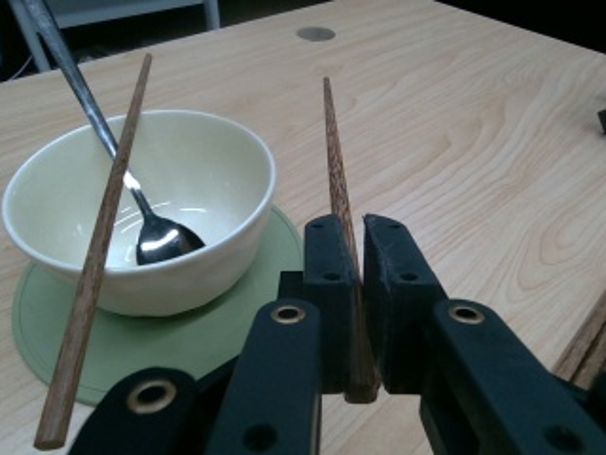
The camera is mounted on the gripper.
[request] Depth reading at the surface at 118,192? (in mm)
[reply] 179 mm, roughly.
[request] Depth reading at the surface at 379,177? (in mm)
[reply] 315 mm, roughly.
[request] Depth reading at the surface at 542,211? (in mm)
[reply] 293 mm, roughly.
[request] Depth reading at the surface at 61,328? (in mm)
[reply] 211 mm, roughly.
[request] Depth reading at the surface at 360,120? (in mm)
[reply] 374 mm, roughly.
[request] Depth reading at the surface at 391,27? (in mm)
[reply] 550 mm, roughly.
